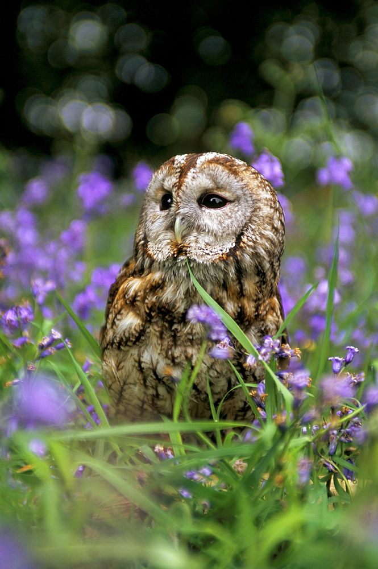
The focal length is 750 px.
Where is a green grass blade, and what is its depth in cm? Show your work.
Location: (329, 309)
Endpoints: (318, 378), (338, 230)
Apparent size = √((338 − 318)² + (378 − 230)²) = 149 px
Actual size ≈ 15.1 cm
Distance from the camera = focal length × actual size ÷ apparent size = 750 × 15.1 ÷ 149 = 76.0 cm
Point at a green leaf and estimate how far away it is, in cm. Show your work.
Location: (242, 338)
Endpoints: (186, 260), (292, 408)
Apparent size = √((292 − 186)² + (408 − 260)²) = 182 px
Actual size ≈ 16.9 cm
Distance from the camera = focal length × actual size ÷ apparent size = 750 × 16.9 ÷ 182 = 69.6 cm
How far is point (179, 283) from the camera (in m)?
0.80
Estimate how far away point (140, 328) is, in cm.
79.8
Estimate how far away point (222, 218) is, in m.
0.79
